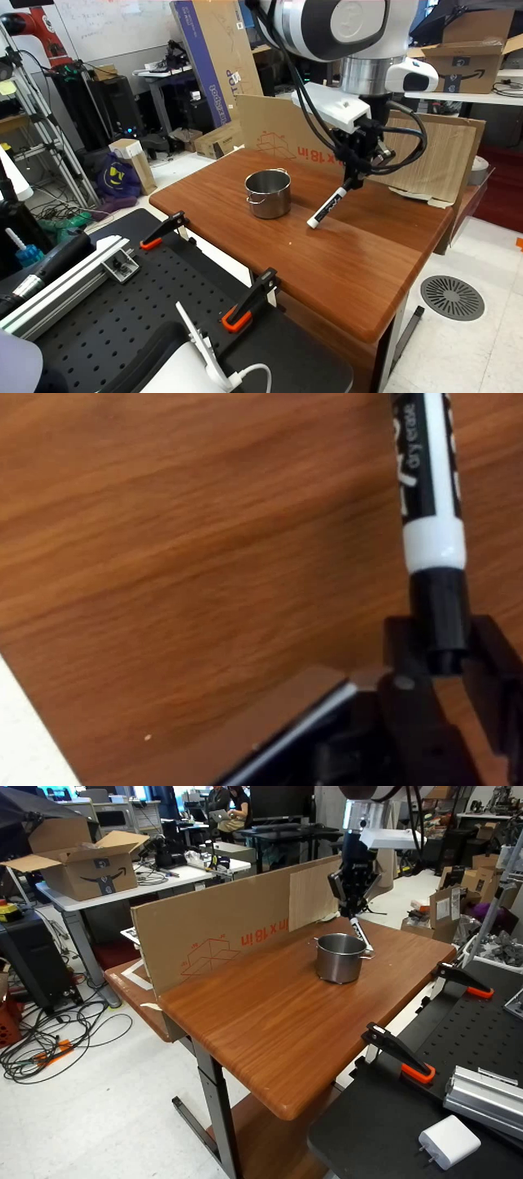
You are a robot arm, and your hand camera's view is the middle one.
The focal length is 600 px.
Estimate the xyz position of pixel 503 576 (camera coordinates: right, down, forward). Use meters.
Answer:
(0.092, -0.005, 0.219)

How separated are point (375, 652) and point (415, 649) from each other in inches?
3.31

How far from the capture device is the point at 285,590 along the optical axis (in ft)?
0.74

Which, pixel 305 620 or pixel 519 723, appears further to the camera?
pixel 305 620

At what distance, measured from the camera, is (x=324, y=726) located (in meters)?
0.11

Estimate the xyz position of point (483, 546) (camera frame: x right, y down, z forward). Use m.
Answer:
(0.083, -0.016, 0.216)

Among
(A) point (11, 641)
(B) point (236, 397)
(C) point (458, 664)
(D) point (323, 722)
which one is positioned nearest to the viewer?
(D) point (323, 722)

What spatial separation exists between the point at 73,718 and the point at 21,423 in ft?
0.36

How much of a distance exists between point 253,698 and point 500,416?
0.14m

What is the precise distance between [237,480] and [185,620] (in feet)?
0.18

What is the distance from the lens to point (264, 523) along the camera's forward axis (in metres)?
0.22

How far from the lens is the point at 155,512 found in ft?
0.72

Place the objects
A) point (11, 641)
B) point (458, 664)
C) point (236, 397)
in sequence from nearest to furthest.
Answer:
point (458, 664), point (236, 397), point (11, 641)

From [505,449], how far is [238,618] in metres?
0.12

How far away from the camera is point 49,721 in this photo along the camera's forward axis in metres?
0.25

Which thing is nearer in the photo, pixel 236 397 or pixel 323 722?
pixel 323 722

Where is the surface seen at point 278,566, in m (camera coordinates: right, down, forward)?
(0.006, -0.009, 0.222)

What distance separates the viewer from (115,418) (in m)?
0.21

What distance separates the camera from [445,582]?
154 mm

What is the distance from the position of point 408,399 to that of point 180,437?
0.08 meters

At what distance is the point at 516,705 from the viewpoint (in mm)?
119

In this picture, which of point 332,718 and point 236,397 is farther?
point 236,397

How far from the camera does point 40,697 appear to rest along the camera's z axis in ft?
0.80
